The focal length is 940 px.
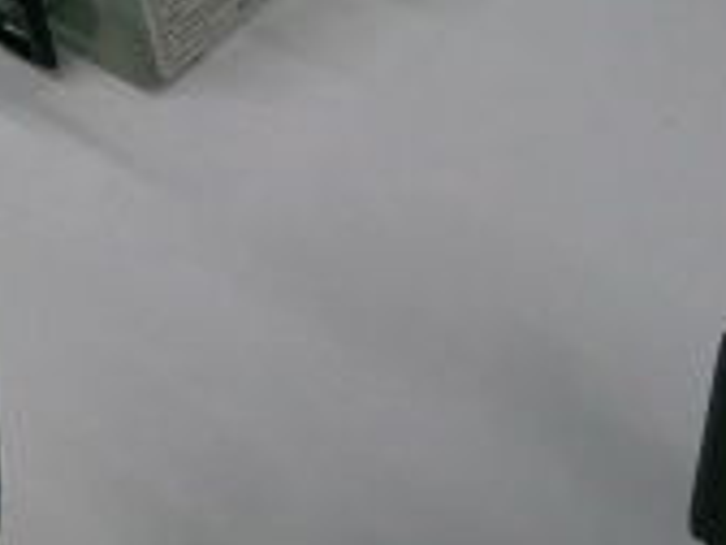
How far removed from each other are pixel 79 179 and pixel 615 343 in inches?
4.49

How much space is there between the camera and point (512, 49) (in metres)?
0.214

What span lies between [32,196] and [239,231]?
0.159 ft

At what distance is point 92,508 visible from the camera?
154 millimetres

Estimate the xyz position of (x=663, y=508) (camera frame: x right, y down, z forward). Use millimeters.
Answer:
(46, 36, 149)

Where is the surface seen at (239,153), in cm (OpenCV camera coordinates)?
(-2.7, -2.5, 20.0)

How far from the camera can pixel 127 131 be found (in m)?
0.207

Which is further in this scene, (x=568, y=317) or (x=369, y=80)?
(x=369, y=80)

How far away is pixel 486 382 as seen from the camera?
16.4 cm

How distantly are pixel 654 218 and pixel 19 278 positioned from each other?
124 millimetres

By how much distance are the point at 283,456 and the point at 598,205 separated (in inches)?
3.04

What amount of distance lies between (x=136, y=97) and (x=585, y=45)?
100 mm

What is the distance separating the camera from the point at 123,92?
214 mm

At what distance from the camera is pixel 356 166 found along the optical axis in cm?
19.6

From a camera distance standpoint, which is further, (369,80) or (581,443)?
(369,80)

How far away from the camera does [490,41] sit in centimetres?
21.6

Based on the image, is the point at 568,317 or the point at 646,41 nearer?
the point at 568,317

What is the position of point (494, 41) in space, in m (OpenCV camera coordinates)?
(0.029, -0.051, 0.216)

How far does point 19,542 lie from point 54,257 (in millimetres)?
61

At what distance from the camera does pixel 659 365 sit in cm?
16.4

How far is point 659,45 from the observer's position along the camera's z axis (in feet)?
0.692
